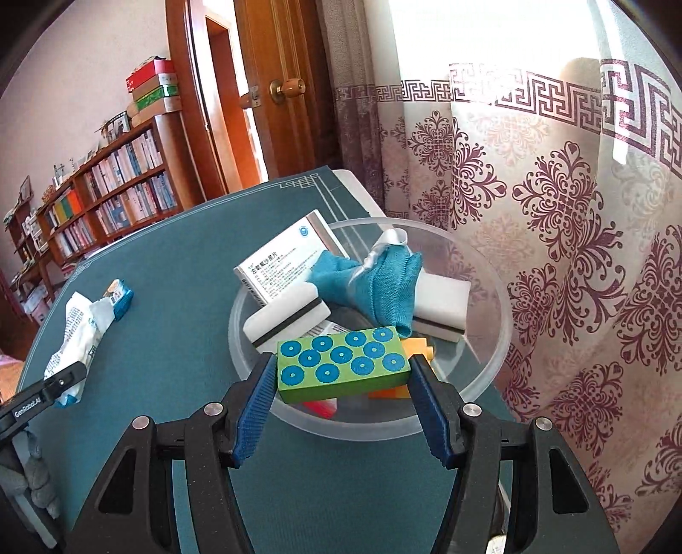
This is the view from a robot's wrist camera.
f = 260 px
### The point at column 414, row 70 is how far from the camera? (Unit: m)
0.369

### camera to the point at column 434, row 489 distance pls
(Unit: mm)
116

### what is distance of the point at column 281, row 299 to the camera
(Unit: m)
0.179

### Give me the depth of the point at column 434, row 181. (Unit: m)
0.521

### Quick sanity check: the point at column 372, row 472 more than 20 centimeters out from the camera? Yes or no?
No

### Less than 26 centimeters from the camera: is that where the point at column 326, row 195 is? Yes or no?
No

